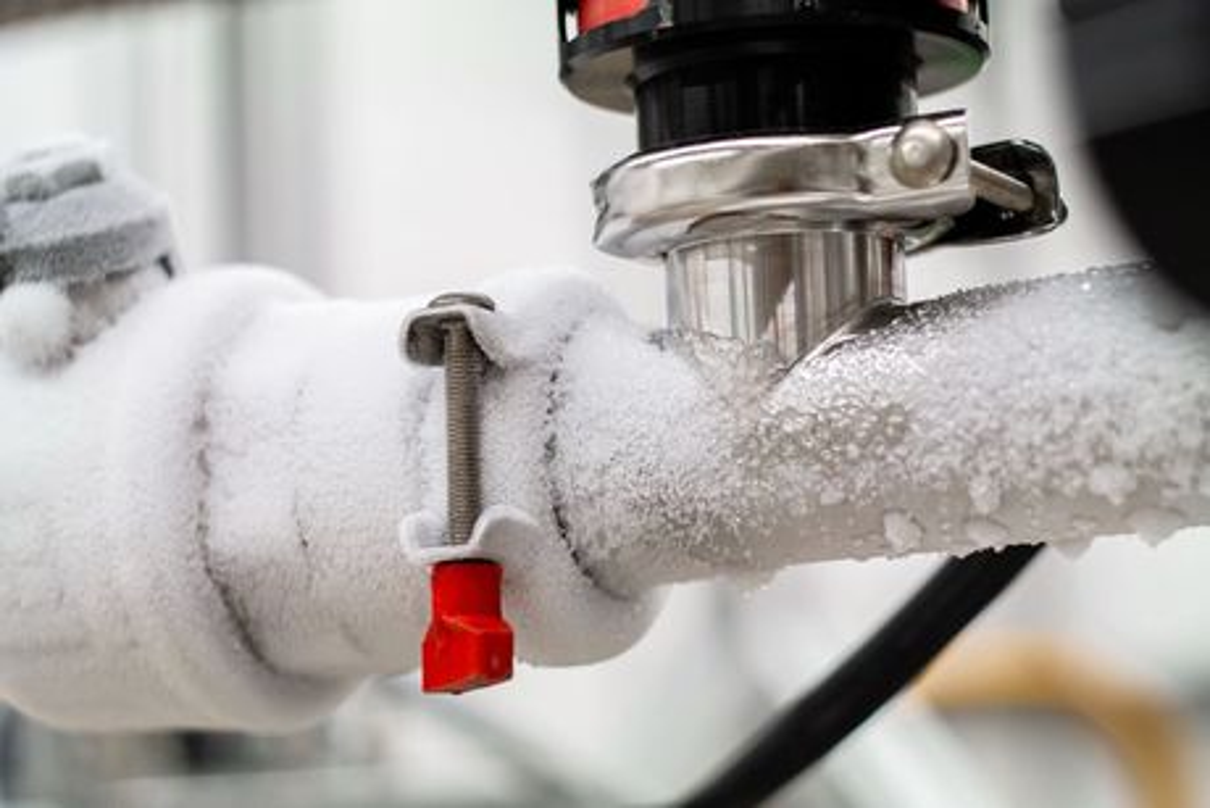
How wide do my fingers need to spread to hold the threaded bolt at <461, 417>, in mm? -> about 5mm
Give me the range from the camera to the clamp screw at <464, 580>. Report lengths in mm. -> about 423mm
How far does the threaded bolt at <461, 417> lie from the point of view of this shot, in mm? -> about 427mm
